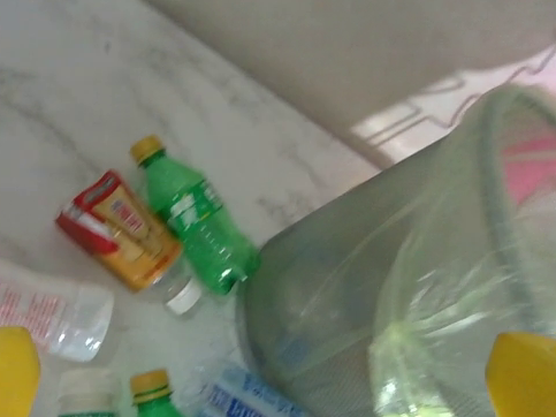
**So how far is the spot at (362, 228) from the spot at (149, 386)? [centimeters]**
20.0 centimeters

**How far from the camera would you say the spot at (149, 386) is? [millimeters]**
Depth: 333 millimeters.

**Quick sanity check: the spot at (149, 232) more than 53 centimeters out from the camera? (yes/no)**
No.

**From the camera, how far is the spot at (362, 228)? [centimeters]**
Roughly 34.7 centimeters.

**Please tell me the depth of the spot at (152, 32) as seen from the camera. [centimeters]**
The spot at (152, 32) sits about 50.9 centimeters away.

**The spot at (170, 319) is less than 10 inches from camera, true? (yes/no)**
No.

